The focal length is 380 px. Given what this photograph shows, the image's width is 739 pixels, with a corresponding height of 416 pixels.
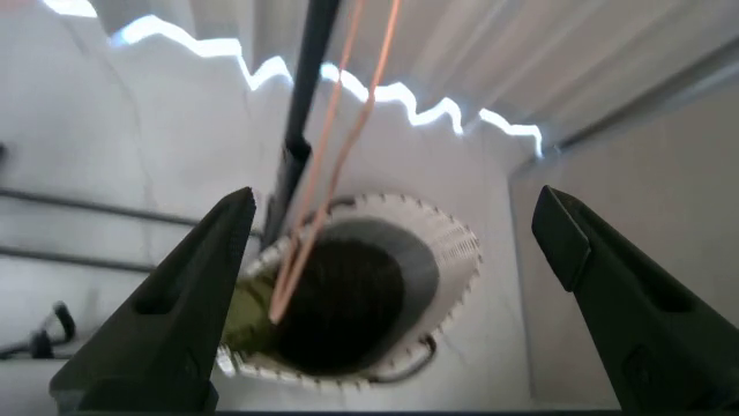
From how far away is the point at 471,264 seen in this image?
2.695 feet

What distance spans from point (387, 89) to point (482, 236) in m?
0.638

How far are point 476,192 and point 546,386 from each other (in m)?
0.690

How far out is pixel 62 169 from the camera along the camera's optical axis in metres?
1.010

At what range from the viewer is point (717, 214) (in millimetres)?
857

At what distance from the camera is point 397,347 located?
0.778 metres

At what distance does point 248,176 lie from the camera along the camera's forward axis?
1160 mm

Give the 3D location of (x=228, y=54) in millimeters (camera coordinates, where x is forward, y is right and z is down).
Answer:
(1250, -470, -520)

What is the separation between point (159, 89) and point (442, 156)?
98.0cm

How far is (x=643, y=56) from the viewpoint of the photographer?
1078 mm

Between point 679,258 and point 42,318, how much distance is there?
157.7 centimetres

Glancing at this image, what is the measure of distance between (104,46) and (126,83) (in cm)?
14.2

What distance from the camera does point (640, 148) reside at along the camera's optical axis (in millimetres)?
1048

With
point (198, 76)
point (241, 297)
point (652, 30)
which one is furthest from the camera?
point (198, 76)

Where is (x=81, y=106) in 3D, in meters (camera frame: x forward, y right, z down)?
(1.068, -0.830, -0.298)

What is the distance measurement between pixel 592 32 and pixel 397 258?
0.835 m

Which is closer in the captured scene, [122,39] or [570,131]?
[122,39]

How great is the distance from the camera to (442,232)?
86.3 cm

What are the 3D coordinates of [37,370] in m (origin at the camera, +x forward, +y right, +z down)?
(0.875, -0.785, 0.381)

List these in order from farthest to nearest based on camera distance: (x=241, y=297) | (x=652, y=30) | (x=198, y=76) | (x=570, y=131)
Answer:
(x=570, y=131) > (x=198, y=76) > (x=652, y=30) > (x=241, y=297)

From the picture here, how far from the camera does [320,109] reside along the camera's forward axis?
1.301 meters

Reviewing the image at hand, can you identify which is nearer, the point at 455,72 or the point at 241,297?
the point at 241,297
